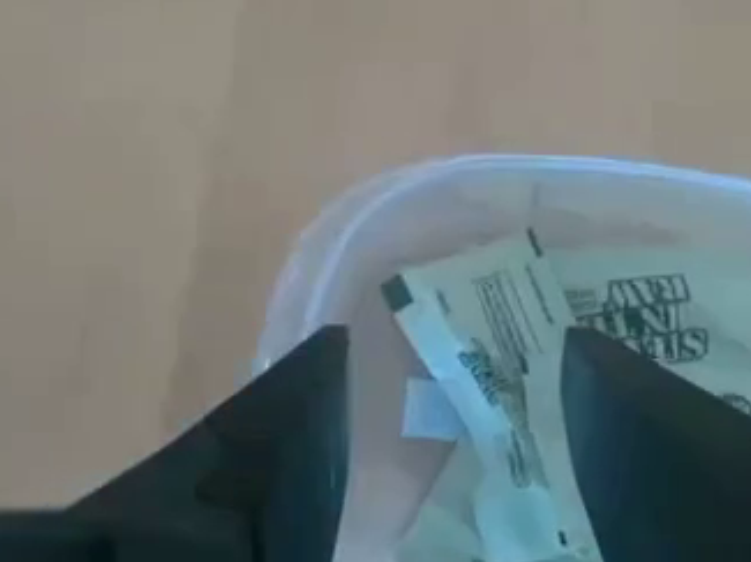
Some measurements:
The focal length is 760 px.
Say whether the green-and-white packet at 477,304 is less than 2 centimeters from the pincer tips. No.
